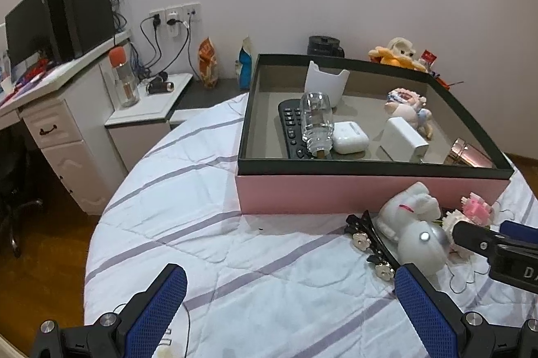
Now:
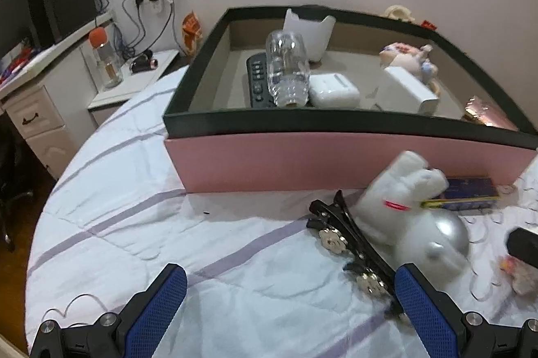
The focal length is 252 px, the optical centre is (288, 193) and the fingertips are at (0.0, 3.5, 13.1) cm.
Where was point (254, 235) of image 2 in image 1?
[298, 244]
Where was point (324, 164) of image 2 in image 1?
[346, 196]
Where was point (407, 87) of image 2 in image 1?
[405, 136]
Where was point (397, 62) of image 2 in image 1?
[398, 112]
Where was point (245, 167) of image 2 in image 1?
[291, 197]
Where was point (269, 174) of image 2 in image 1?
[305, 203]
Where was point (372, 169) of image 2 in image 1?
[379, 199]
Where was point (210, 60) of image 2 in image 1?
[252, 106]
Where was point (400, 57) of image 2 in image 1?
[401, 107]
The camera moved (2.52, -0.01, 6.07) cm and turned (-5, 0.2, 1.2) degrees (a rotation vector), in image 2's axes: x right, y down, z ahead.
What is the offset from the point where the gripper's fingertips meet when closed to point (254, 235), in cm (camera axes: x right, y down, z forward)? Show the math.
Same point in image 1: (298, 244)
Lens distortion: small
With the camera's turn undone = (298, 244) rotated by (5, -0.2, -1.2) degrees = (298, 221)
Disparity in x = 298 - 254 = 44 px
Pixels from centre = 298 - 288 = 10 px
Depth = (focal length × move right - pixels from centre × move ahead) / disparity = (252 × 2.52 - 10 × 6.07) / 44 = (635.04 - 60.7) / 44 = 574.34 / 44 = 13.1 cm
Right of the camera = (x - centre x) × depth / focal length = (254 - 288) × 13.1 / 252 = -1.8 cm
Down from the camera = (y - centre y) × depth / focal length = (235 - 193) × 13.1 / 252 = 2.2 cm
From the fingertips = (right, down, depth) - fingertips = (-1.8, 2.2, 13.1) - (0.0, 3.5, 13.1) = (-1.8, -1.3, 0.0) cm
Would closing now pinch that exact spot? maybe
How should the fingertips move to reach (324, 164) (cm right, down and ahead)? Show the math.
Same point in image 1: (346, 196)
Lens distortion: small
With the camera's turn undone = (346, 196) rotated by (5, -0.2, -1.2) degrees = (345, 173)
Disparity in x = 345 - 324 = 21 px
Pixels from centre = 345 - 288 = 57 px
Depth = (focal length × move right - pixels from centre × move ahead) / disparity = (252 × 2.52 - 57 × 6.07) / 21 = (635.04 - 345.99) / 21 = 289.05 / 21 = 13.8 cm
Right of the camera = (x - centre x) × depth / focal length = (324 - 288) × 13.8 / 252 = 2.0 cm
Down from the camera = (y - centre y) × depth / focal length = (164 - 193) × 13.8 / 252 = -1.6 cm
From the fingertips = (right, down, depth) - fingertips = (2.0, -1.6, 13.8) - (0.0, 3.5, 13.1) = (2.0, -5.1, 0.7) cm
Would closing now pinch that exact spot? no
